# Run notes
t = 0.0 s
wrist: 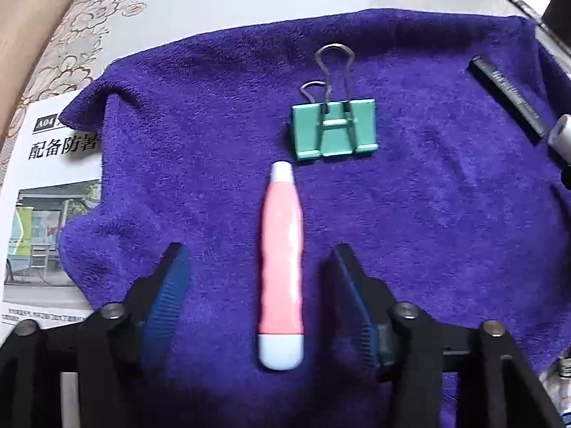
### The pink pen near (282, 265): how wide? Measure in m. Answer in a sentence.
My estimate is 0.016 m.

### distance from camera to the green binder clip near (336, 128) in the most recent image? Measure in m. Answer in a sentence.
The camera is 0.146 m from the green binder clip near (336, 128) in the most recent image.

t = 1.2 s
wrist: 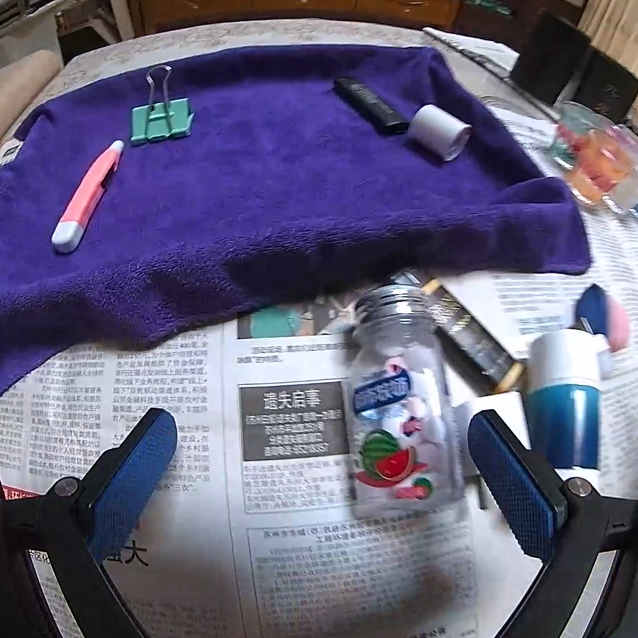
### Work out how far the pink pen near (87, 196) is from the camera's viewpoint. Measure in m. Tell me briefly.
Close to 0.159 m.

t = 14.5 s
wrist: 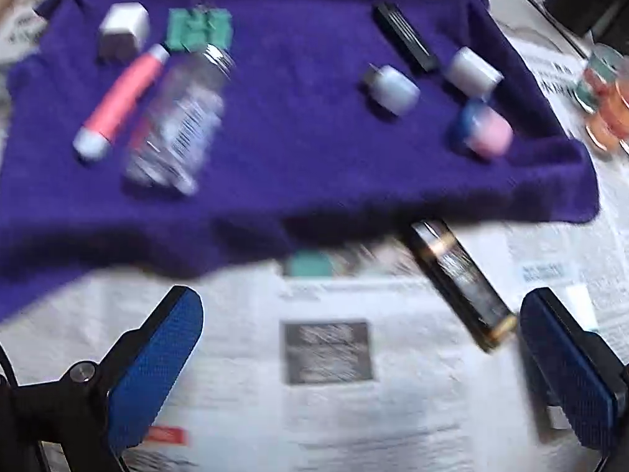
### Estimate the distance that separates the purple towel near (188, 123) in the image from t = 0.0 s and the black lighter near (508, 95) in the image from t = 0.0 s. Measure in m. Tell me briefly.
Best guess: 0.213 m.

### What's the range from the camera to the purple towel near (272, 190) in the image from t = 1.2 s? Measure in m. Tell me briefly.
Close to 0.181 m.

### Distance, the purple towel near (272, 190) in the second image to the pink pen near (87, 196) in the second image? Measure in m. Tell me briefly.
Roughly 0.108 m.

